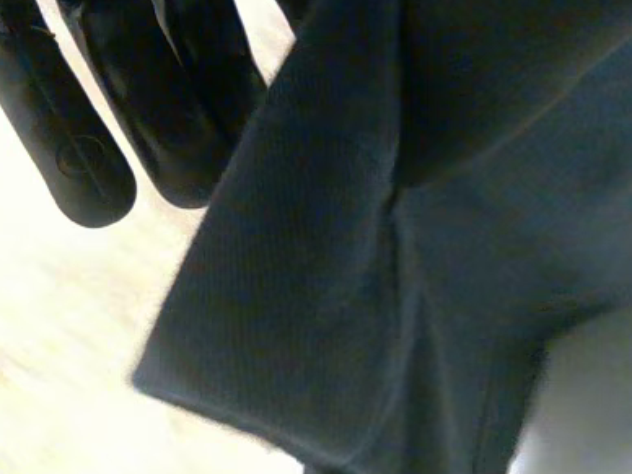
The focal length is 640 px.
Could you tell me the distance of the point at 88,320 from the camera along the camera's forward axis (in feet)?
1.85

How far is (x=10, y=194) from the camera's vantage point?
0.55 meters

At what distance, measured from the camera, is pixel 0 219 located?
1.781 ft

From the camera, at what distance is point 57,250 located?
21.94 inches

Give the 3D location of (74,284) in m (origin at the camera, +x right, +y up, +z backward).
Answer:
(-0.218, -0.043, -0.561)

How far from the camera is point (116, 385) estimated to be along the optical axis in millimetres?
571

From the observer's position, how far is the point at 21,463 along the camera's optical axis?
0.54 meters

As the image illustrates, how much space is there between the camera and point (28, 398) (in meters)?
0.55

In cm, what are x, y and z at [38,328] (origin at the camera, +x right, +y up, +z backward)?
(-24.6, -8.1, -55.1)

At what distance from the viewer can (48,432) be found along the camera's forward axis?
21.71 inches

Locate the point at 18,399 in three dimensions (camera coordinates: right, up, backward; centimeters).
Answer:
(-26.0, -14.3, -54.4)

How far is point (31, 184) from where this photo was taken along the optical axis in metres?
0.55
